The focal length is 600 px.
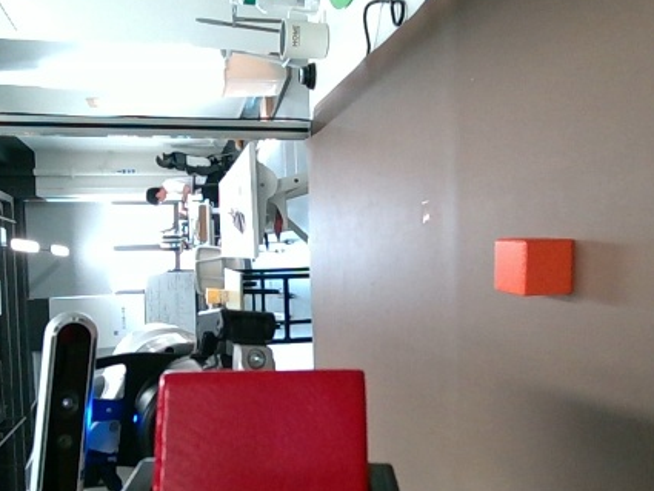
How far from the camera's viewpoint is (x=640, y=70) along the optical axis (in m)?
0.460

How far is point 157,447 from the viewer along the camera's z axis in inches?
5.22

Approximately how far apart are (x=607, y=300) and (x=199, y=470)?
44.4 centimetres

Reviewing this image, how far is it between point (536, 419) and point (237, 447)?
52.2 cm

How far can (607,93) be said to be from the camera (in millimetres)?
493

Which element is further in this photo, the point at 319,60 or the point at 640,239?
the point at 319,60

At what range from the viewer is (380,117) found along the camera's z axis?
100.9cm

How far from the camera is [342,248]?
1.234 m

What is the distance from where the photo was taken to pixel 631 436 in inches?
18.23

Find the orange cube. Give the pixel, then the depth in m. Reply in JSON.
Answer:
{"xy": [533, 267], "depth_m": 0.529}

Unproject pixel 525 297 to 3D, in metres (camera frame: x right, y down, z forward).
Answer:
(0.200, 0.053, 0.605)

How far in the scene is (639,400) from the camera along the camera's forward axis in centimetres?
45.7

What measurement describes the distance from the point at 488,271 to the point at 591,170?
0.637ft

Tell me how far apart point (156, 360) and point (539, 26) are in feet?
1.535

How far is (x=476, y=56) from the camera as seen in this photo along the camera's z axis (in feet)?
2.291

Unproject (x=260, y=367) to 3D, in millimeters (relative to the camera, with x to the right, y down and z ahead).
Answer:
(-35, 64, 310)

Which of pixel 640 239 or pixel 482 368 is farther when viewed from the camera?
pixel 482 368

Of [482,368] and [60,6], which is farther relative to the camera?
[60,6]
